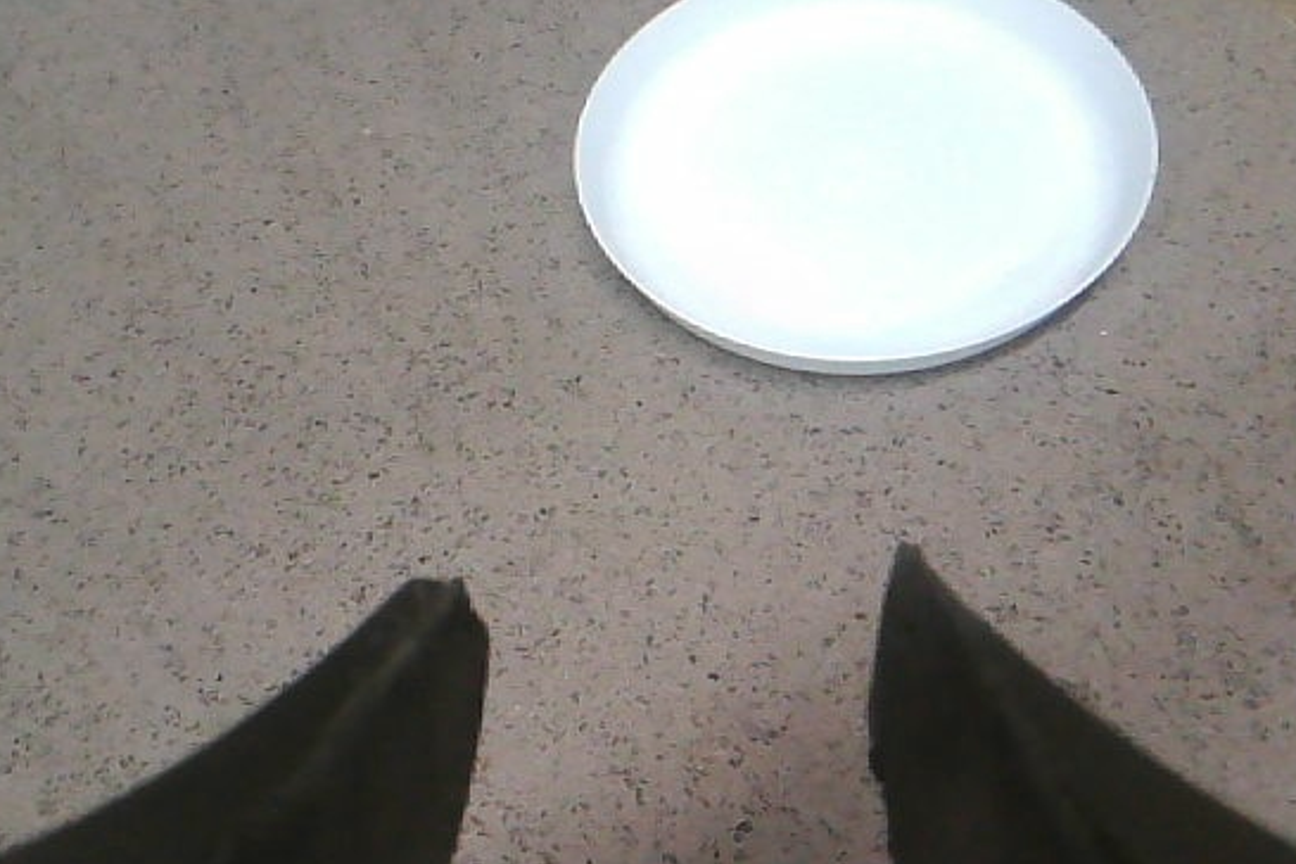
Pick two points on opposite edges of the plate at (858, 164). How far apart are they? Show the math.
Real span ≈ 18.3 cm
Edges: (575, 163), (1157, 163)
Span in the image = 1157 - 575 = 582 px
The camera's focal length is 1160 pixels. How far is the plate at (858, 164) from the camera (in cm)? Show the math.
Depth = focal length * real span / span in the image = 1160 * 18.3 / 582 = 36.5 cm
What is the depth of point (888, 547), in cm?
31.5
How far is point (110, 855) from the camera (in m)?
0.070
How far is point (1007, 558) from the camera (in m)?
0.310
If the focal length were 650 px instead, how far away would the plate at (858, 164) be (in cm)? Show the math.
Depth = focal length * real span / span in the image = 650 * 18.3 / 582 = 20.4 cm
